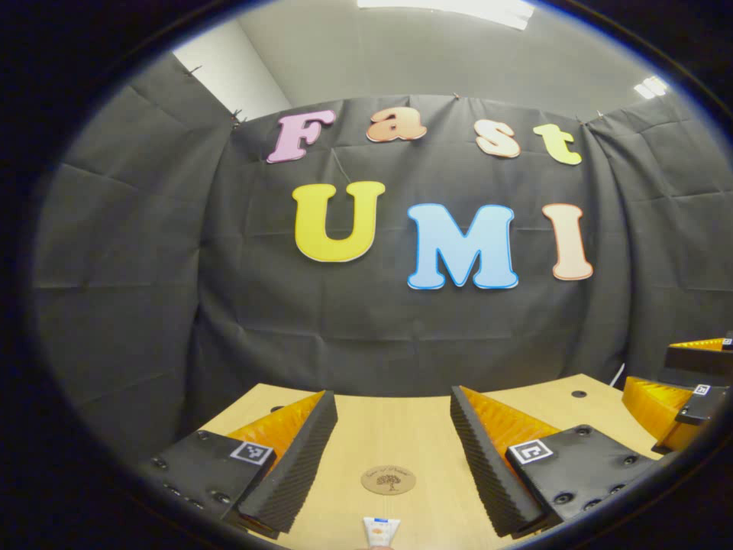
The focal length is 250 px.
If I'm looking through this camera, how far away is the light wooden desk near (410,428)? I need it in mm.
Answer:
Approximately 513mm.
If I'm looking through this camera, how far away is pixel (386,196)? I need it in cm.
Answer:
Approximately 92.8cm.
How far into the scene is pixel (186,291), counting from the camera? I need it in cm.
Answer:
Approximately 88.3cm.
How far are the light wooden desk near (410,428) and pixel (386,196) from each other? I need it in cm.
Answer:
Approximately 91.0cm.
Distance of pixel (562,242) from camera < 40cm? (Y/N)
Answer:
N.
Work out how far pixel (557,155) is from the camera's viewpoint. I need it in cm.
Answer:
Approximately 76.5cm.
